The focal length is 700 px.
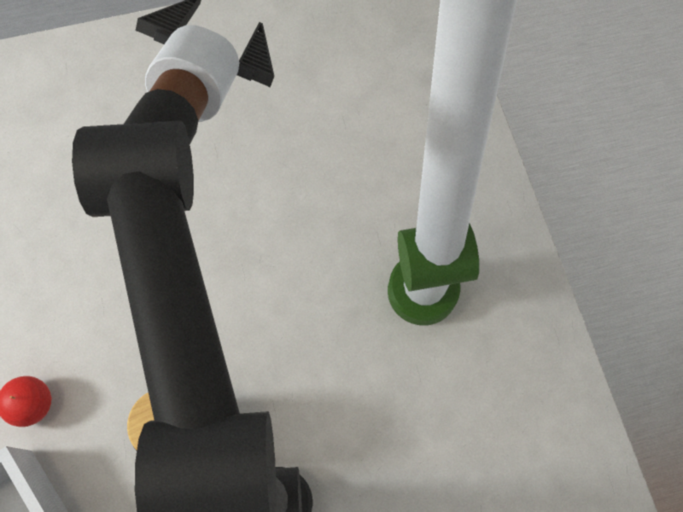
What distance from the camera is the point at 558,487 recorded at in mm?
885

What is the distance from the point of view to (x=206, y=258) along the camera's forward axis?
0.982 meters

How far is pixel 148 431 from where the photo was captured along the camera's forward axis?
38.5 centimetres

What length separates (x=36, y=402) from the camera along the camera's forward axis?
866mm

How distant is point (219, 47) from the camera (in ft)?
1.944

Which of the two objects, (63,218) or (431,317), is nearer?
(431,317)

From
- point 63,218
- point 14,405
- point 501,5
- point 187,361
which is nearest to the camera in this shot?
point 187,361

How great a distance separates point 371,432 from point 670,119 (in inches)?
55.57

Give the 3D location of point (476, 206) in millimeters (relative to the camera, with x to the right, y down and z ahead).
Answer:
(195, -72, 1012)

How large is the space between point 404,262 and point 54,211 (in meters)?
0.521

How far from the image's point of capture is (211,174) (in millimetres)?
1024

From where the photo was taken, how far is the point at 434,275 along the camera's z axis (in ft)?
2.604

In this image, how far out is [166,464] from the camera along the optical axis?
369mm

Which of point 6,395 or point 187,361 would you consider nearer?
point 187,361

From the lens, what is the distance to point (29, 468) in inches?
33.35

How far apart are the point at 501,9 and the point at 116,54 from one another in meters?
0.764

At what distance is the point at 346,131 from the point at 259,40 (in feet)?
1.289

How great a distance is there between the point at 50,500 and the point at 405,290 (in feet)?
1.661

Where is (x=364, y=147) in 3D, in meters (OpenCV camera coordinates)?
(0.035, -0.161, 1.041)

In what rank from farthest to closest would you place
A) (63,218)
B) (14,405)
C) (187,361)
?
(63,218) → (14,405) → (187,361)

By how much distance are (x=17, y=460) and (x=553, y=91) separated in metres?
1.591

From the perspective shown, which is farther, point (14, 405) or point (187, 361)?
point (14, 405)

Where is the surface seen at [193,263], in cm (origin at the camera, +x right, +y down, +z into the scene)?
(-9.5, 0.5, 44.9)
